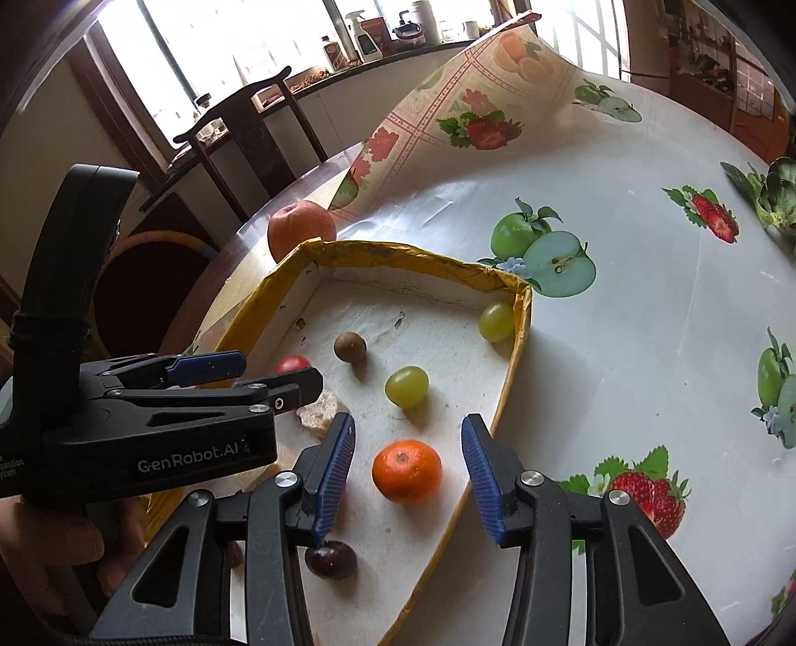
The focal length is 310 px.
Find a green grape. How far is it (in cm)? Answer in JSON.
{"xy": [407, 384], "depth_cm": 17.5}
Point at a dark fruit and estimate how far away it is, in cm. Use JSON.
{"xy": [333, 559], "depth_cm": 12.7}
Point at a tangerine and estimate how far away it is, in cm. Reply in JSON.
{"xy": [407, 469], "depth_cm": 13.8}
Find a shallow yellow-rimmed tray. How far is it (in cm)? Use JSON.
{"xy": [416, 303], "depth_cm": 22.4}
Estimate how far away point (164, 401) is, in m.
0.087
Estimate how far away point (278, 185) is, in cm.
93.1
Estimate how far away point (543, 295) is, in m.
0.200
